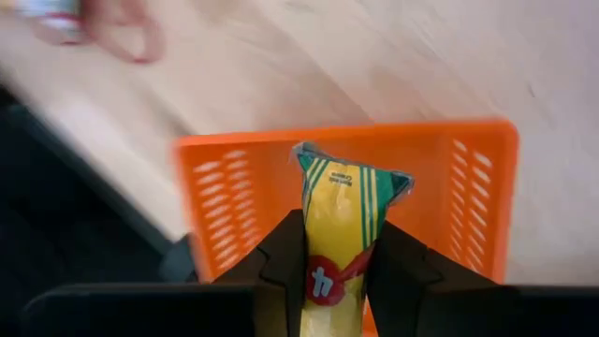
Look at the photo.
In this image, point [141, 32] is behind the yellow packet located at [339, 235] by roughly 0.122 meters.
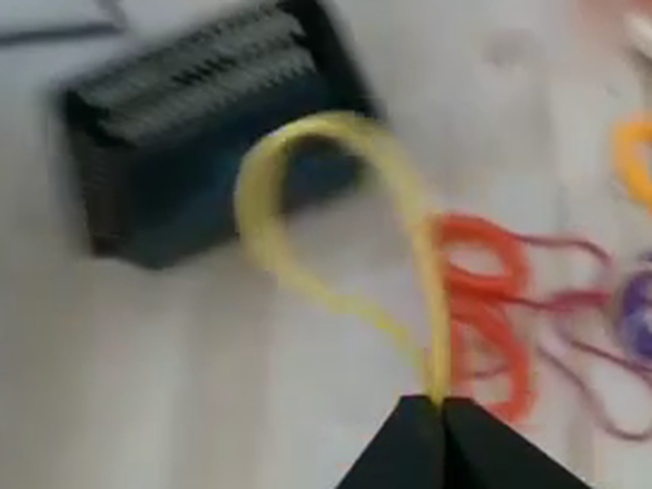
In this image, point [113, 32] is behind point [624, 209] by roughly 0.134 meters.
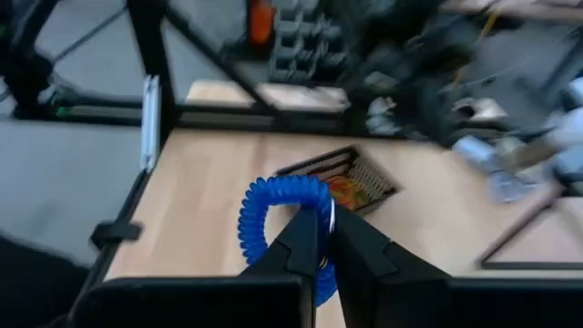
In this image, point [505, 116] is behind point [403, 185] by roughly 0.131 meters.
